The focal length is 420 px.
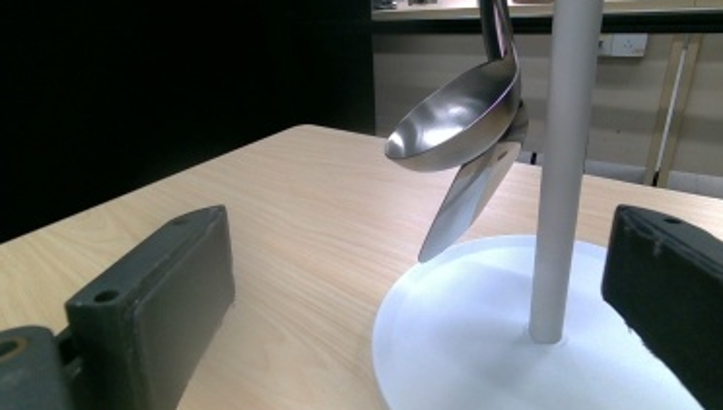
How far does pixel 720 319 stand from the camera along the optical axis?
0.065 metres

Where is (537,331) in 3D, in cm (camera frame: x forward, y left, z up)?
(24.0, -10.1, -7.3)

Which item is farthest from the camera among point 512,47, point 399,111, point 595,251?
point 399,111

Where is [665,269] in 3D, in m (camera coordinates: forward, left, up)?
(0.076, -0.057, -0.012)

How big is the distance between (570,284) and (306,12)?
1374mm

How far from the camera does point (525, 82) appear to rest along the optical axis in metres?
1.413

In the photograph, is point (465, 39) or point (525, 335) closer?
point (525, 335)

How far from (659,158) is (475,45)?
2.285 feet

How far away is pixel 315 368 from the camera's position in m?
0.260

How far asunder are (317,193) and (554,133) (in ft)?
1.055

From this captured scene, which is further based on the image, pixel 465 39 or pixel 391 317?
pixel 465 39

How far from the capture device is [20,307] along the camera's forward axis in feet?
1.158

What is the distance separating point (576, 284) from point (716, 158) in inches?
49.86

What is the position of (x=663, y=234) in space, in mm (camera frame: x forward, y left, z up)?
(78, -58, -6)

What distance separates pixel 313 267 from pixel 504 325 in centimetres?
16.1

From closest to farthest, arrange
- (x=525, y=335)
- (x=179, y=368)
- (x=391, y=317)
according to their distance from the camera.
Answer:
(x=179, y=368) < (x=525, y=335) < (x=391, y=317)

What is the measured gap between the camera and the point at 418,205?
423 mm

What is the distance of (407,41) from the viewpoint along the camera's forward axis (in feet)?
5.297

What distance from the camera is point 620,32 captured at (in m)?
0.876

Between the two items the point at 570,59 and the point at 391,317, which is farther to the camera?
the point at 391,317

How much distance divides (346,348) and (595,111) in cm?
132.7

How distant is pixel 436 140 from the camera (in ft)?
0.615

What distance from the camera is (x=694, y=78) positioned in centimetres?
111.1
